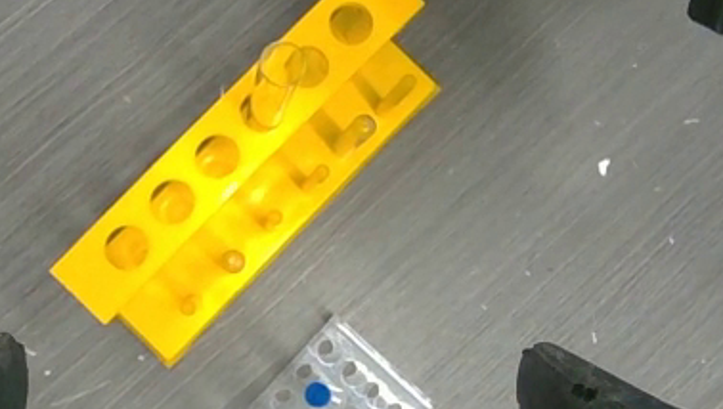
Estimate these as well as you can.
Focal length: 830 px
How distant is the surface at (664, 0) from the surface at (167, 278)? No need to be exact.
36 cm

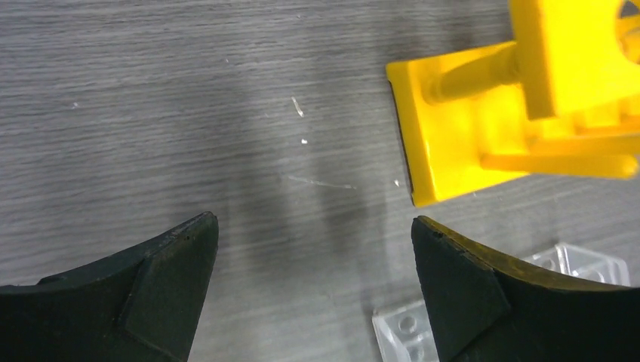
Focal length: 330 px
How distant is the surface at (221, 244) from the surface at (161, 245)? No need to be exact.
6 cm

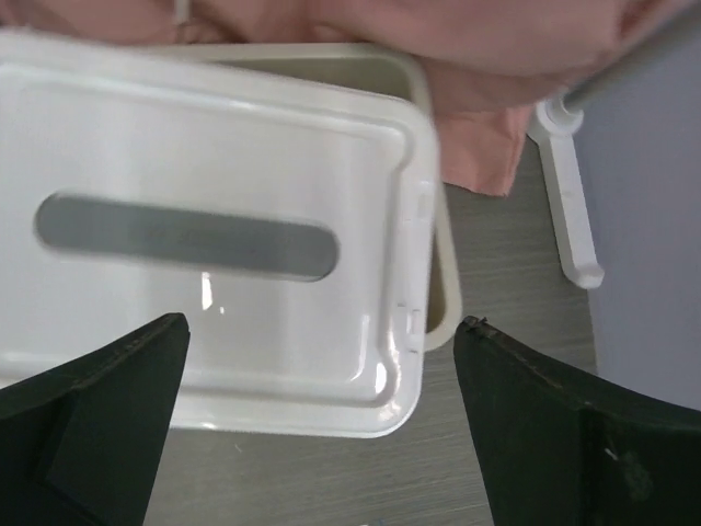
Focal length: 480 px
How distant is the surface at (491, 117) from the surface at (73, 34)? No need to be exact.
38 cm

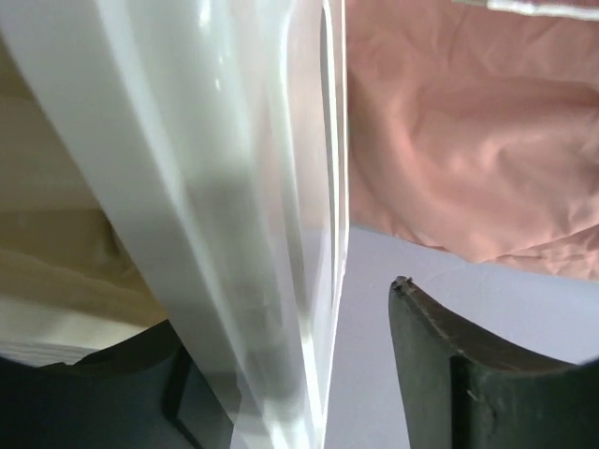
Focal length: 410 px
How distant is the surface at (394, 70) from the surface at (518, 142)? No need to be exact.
10 cm

